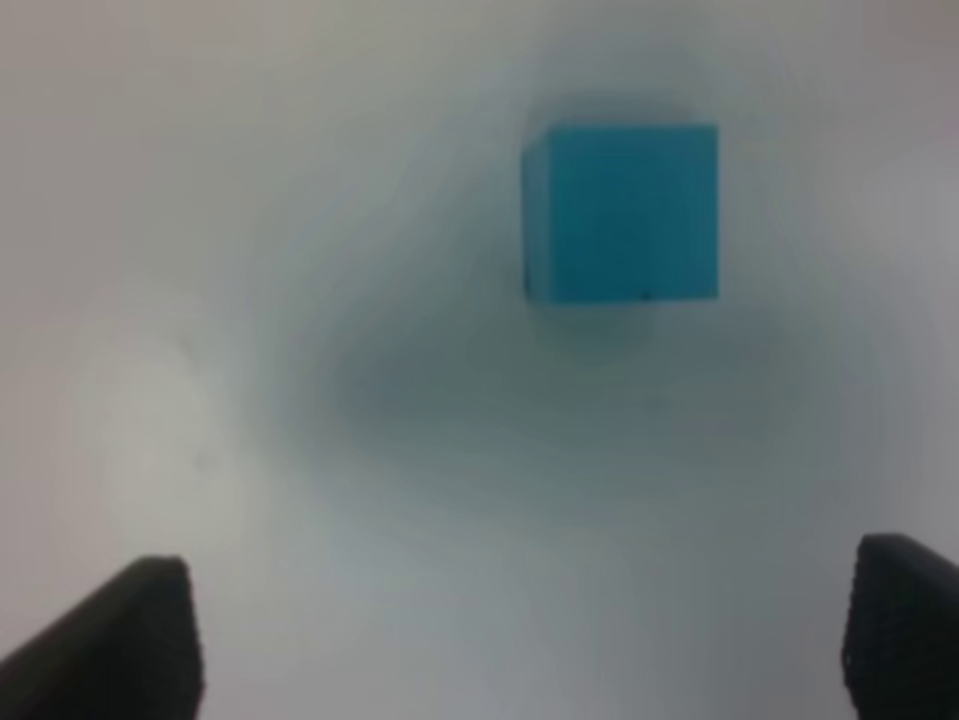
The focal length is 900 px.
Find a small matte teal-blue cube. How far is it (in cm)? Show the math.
Position in the image: (621, 201)
Endpoints: (525, 215), (718, 215)
Size in the image = 718 - 525 = 193 px
Real size ~ 4.4 cm
Depth = focal length * real size / size in the image = 900 * 4.4 / 193 = 20.5 cm
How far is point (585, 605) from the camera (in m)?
0.227
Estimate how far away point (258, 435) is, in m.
0.218
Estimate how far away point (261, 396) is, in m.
0.218
